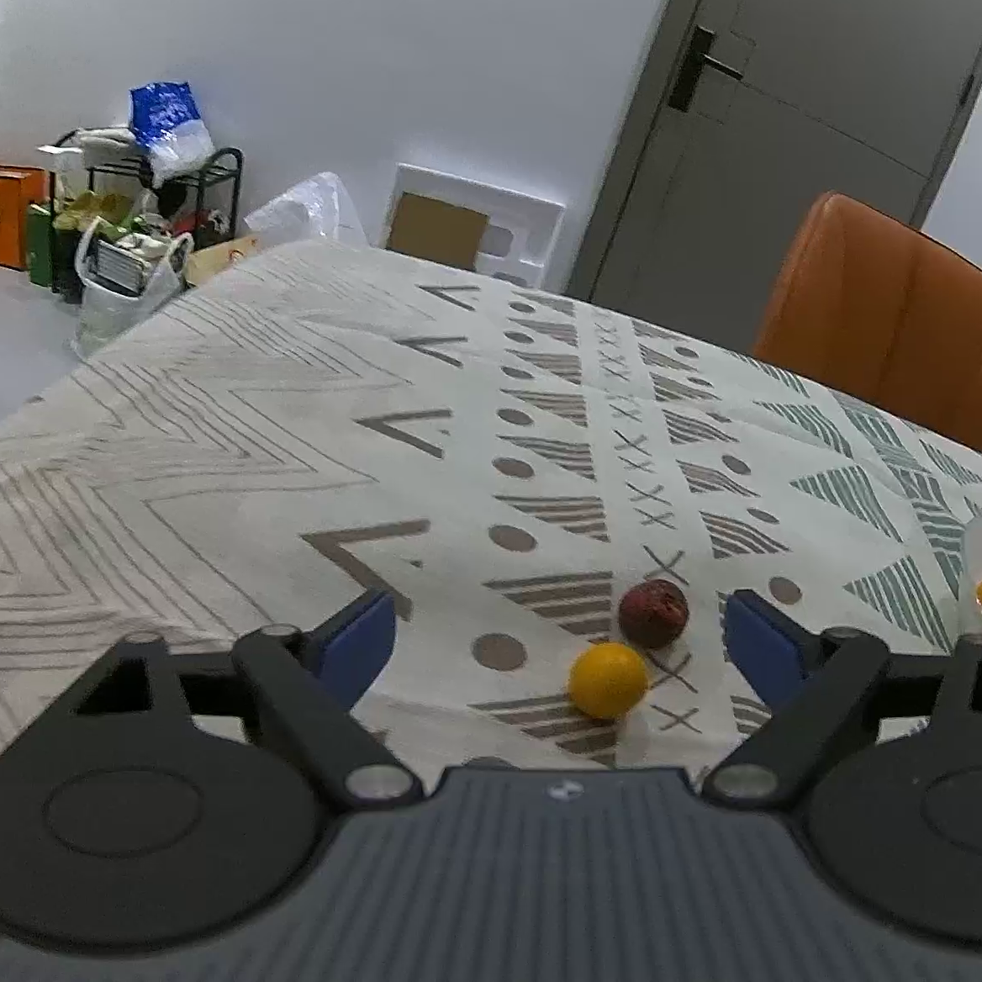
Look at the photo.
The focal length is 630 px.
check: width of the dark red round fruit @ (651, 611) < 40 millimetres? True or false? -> true
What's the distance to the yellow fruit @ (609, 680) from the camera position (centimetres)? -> approximately 18.2 centimetres
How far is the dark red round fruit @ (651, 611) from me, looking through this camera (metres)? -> approximately 0.213 metres
